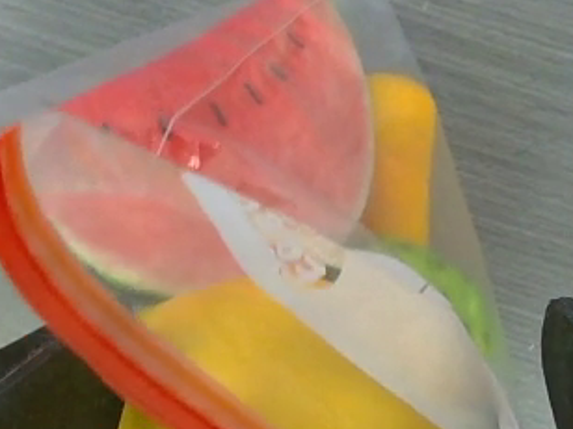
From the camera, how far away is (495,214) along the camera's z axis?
0.33 metres

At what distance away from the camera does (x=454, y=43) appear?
33.6 cm

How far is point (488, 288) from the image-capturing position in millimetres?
329

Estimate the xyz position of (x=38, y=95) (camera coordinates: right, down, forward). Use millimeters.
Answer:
(-123, -60, 376)

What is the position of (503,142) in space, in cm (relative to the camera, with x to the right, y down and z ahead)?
(10.0, -3.3, 33.1)

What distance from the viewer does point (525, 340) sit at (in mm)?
328

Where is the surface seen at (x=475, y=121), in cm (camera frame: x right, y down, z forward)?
(8.8, -4.3, 33.3)

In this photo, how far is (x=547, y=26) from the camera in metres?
0.33

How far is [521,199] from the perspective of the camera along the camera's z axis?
12.94 inches

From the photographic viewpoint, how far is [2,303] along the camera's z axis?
378mm

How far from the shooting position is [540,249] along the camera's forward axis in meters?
0.33

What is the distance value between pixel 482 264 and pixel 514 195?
0.04m

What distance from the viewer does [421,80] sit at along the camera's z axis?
0.34 meters
